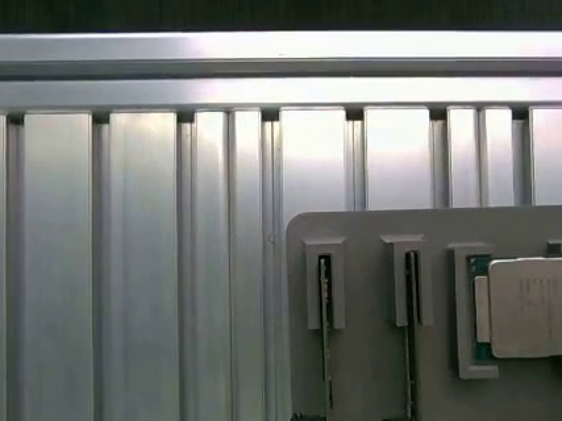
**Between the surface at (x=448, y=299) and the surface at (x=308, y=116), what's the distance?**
Around 10.7 cm

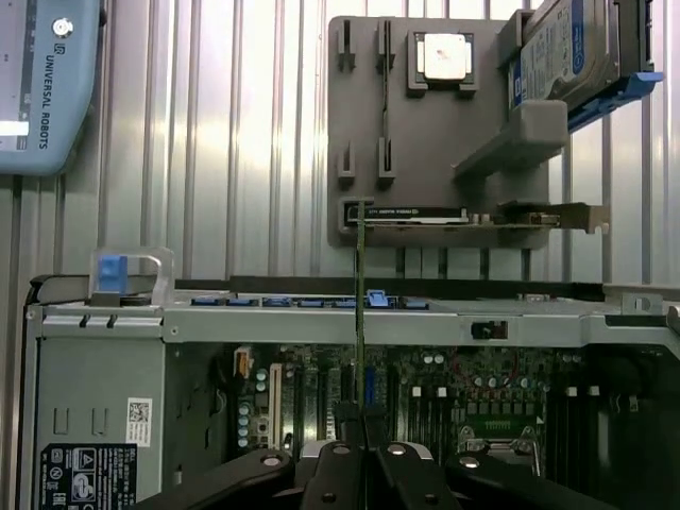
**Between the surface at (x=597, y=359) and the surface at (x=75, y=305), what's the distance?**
Around 41.0 cm

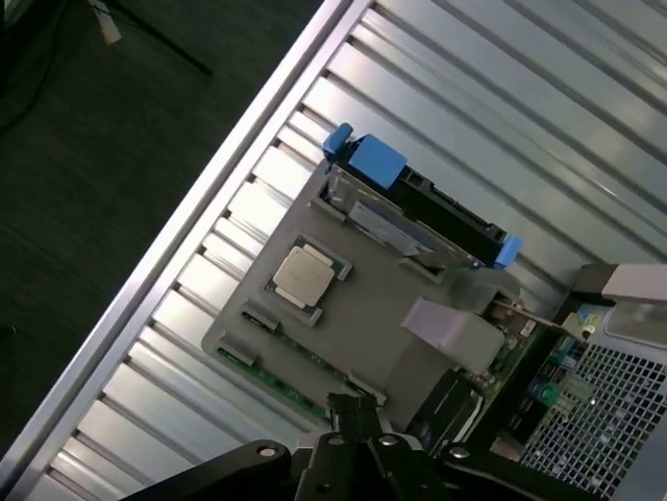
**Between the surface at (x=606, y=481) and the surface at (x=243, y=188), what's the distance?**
Around 34.1 cm

